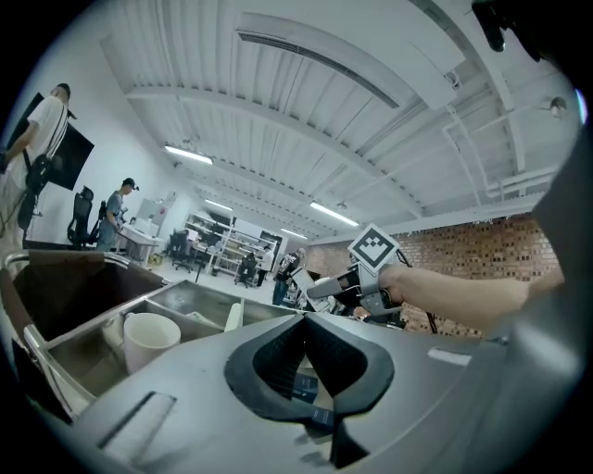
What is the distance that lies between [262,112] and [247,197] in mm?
2913

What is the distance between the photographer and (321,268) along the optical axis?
4164 mm

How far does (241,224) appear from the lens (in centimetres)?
408.8

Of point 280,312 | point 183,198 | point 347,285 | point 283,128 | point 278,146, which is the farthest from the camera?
point 183,198

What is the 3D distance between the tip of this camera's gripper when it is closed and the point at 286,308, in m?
0.43

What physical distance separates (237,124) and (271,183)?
1.47 metres

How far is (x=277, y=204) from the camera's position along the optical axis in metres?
4.14

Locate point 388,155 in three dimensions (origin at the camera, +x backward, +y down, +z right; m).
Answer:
(-1.514, -1.083, 1.210)

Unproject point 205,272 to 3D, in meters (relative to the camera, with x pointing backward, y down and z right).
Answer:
(-3.889, 1.129, -2.923)

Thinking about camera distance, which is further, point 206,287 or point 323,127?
point 323,127

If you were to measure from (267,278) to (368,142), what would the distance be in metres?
4.37

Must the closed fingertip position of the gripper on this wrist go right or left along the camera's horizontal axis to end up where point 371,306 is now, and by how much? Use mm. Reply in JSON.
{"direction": "right", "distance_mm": 126}

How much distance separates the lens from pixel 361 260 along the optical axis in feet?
0.74

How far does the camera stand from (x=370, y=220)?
3338 mm

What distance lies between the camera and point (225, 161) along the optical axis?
2786mm

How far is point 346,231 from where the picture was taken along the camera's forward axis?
4.07 meters

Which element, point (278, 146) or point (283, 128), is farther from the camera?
point (278, 146)

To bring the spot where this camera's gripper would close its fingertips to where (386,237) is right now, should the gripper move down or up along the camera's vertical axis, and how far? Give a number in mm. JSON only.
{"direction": "up", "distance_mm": 53}

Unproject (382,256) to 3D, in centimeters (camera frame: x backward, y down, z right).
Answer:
(-21.3, 3.3, 14.2)

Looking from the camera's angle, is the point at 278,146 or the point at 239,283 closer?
the point at 278,146

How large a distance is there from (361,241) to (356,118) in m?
1.73

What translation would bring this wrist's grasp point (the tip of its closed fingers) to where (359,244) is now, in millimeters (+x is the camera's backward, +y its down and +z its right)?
(-128, -39, 103)

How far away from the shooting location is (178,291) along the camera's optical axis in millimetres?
328

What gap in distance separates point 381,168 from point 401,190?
0.57 meters

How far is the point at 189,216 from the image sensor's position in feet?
13.07

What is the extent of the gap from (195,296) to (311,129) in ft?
6.51

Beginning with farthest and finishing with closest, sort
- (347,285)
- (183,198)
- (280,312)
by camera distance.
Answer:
1. (183,198)
2. (280,312)
3. (347,285)
